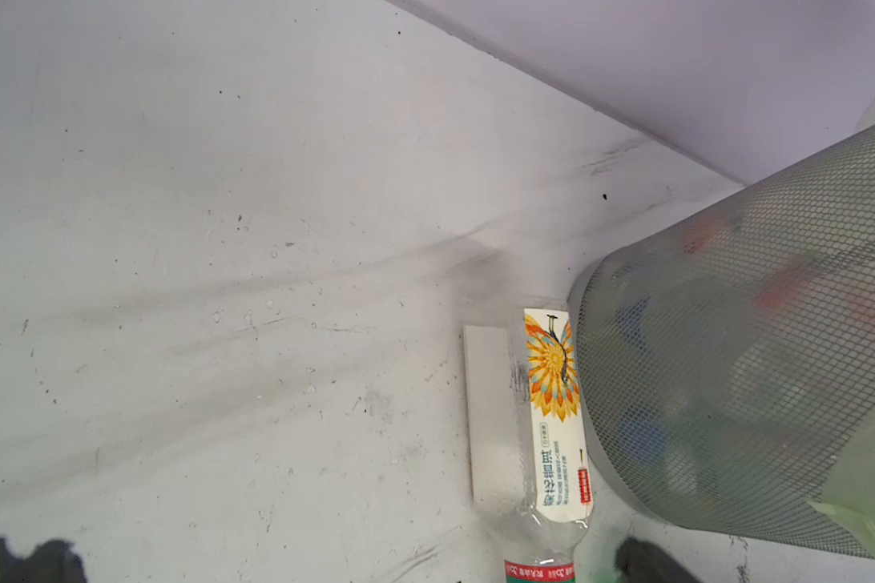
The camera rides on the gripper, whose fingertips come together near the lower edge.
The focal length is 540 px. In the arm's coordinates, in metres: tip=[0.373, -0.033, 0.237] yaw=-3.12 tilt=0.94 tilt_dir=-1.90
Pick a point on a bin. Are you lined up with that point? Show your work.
Bin: at (847, 333)
Going straight down, the gripper lands at: (178, 527)
Gap right in the picture ≈ 0.267 m
Gap up in the picture ≈ 0.078 m
Picture right, in the arm's axes = (cos(yaw), sin(yaw)) = (cos(-3.12), sin(-3.12)) = (-1.000, -0.022)
Picture up, in the arm's axes = (-sin(yaw), cos(yaw)) = (0.022, -1.000)
Move = gap right × picture right + gap up × picture up = 0.267 × (-1.000, -0.022) + 0.078 × (0.022, -1.000) = (-0.265, -0.084) m
New position = tip + move = (0.373, -0.033) + (-0.265, -0.084) = (0.108, -0.117) m
Length of the move = √((-0.265)² + (-0.084)²) = 0.278 m
Lined up (within 0.02 m)? 0.278 ≥ 0.02, so no
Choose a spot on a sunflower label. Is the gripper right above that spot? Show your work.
Sunflower label: at (548, 460)
Going straight down, the gripper lands at: (178, 527)
Gap right in the picture ≈ 0.194 m
Gap up in the picture ≈ 0.032 m
Picture right, in the arm's axes = (cos(yaw), sin(yaw)) = (cos(-3.12), sin(-3.12)) = (-1.000, -0.022)
Picture up, in the arm's axes = (-sin(yaw), cos(yaw)) = (0.022, -1.000)
Move = gap right × picture right + gap up × picture up = 0.194 × (-1.000, -0.022) + 0.032 × (0.022, -1.000) = (-0.193, -0.036) m
New position = tip + move = (0.373, -0.033) + (-0.193, -0.036) = (0.180, -0.069) m
Length of the move = √((-0.193)² + (-0.036)²) = 0.196 m
Lined up (within 0.02 m)? 0.196 ≥ 0.02, so no
